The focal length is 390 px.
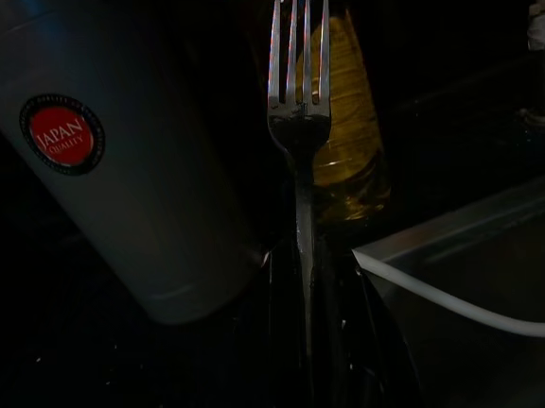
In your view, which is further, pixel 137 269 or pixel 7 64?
pixel 137 269

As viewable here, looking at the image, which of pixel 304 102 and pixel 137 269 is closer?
pixel 304 102

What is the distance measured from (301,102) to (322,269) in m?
0.056

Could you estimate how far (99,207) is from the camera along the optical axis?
22.8 cm

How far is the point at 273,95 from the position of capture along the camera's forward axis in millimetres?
119

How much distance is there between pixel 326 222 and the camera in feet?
1.093

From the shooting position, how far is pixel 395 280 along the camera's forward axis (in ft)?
0.926

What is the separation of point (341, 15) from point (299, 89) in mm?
183

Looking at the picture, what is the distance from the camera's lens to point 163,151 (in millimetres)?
228

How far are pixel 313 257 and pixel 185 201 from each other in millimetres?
164

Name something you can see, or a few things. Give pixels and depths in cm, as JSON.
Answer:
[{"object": "fork", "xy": [293, 110], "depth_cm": 11.7}]

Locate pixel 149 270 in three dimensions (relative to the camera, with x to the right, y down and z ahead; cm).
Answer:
(-8.0, 4.4, 25.1)

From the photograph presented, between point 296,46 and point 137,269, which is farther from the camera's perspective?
point 137,269

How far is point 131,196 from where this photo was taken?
0.744ft

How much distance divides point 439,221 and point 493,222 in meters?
0.042

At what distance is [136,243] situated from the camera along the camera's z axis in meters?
0.241

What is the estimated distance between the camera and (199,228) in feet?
0.823

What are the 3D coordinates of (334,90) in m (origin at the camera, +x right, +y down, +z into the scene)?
(0.047, -0.087, 0.290)
